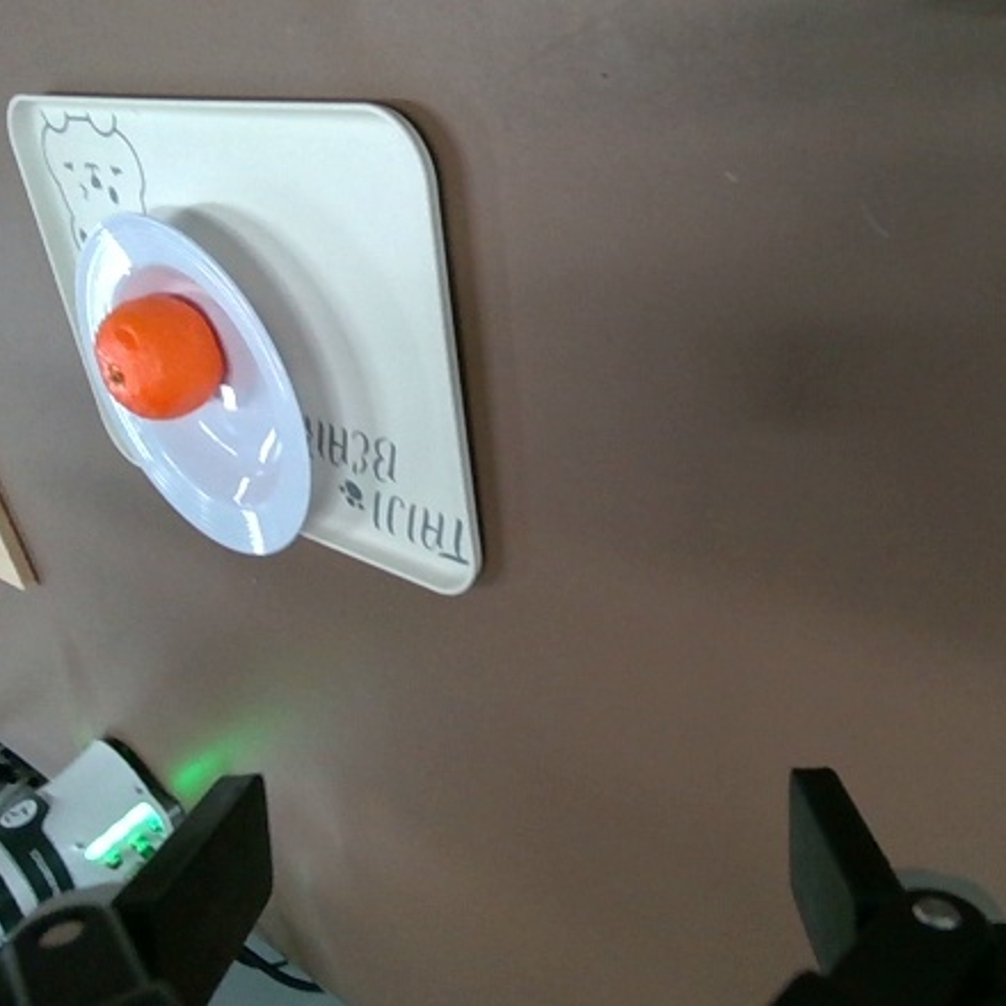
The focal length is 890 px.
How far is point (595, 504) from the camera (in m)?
0.430
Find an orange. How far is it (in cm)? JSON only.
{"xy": [161, 360], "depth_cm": 51.8}
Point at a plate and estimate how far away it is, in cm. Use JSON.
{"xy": [227, 462], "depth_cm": 58.5}
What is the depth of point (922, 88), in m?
0.273
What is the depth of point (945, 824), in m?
0.385
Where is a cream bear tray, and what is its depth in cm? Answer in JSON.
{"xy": [307, 195], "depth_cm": 45.4}
